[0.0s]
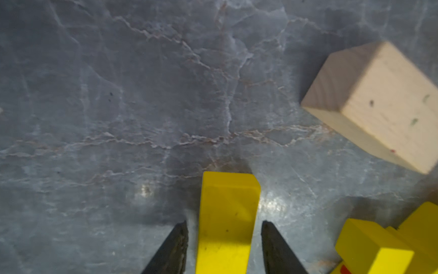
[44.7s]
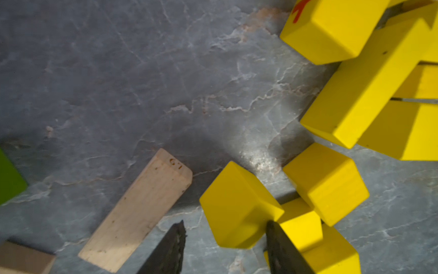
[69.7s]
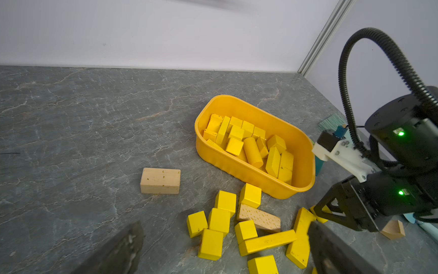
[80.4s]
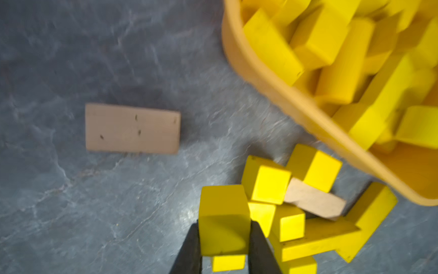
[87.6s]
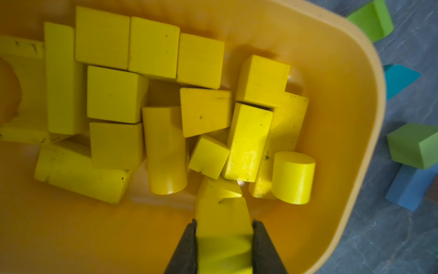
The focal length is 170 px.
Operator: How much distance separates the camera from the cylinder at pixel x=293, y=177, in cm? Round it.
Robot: approx. 12 cm
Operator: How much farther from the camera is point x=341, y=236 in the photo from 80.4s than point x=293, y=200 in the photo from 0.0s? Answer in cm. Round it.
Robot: 6 cm
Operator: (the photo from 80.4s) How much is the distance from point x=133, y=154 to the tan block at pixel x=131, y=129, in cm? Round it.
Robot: approx. 4 cm
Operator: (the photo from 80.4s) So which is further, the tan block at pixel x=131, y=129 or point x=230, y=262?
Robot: point x=230, y=262
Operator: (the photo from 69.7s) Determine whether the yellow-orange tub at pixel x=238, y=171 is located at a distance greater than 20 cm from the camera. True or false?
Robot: true
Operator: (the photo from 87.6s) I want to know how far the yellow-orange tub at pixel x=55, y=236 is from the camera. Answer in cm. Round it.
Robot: approx. 11 cm
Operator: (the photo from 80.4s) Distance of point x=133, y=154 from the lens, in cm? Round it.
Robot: approx. 15 cm
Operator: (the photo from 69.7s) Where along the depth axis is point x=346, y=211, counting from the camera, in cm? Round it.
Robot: approx. 25 cm
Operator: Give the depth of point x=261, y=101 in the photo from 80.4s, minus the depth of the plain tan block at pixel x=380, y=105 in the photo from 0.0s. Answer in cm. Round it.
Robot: 9 cm
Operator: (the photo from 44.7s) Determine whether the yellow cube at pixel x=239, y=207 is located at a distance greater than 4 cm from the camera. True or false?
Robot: true
